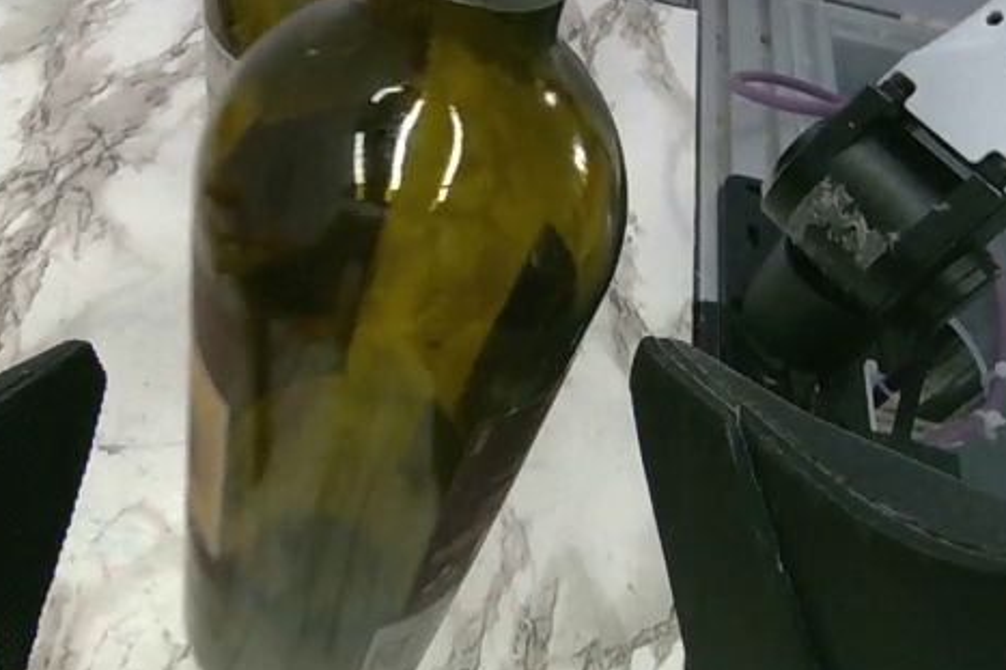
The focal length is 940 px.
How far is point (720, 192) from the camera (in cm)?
52.1
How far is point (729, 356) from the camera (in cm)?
45.1
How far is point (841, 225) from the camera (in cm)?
36.9
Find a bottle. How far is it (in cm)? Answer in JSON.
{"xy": [410, 212], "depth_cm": 12.3}
